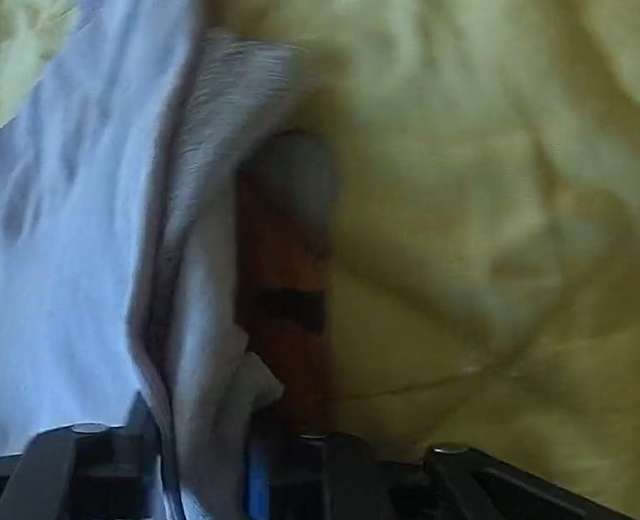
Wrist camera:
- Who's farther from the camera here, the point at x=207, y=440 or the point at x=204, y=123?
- the point at x=204, y=123
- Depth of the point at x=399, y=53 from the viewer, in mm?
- approximately 135 millimetres
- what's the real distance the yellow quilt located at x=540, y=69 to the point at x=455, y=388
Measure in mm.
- approximately 62 millimetres
